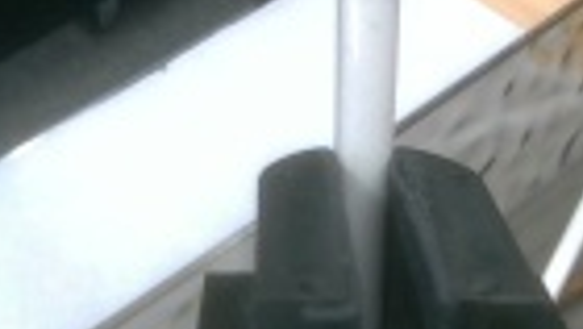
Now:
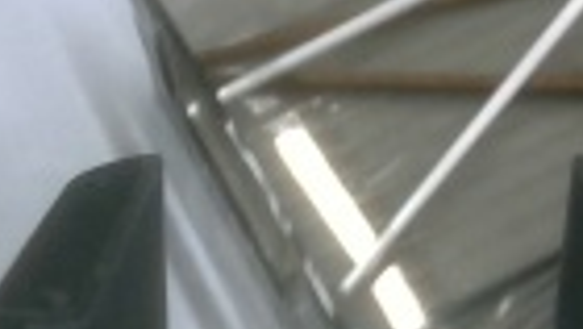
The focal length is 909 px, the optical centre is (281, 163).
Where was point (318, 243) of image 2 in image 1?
out of view
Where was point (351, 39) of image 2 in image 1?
out of view
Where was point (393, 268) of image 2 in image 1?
out of view
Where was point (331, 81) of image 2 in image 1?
out of view
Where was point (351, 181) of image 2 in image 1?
out of view
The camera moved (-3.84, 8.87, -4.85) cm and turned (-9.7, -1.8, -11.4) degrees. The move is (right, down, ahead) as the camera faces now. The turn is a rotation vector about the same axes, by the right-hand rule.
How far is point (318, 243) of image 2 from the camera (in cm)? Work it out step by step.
In image 1: out of view, so can't triangulate
Estimated depth ≈ 28.0 cm
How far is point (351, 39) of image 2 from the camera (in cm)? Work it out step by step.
In image 1: out of view, so can't triangulate
Estimated depth ≈ 32.3 cm
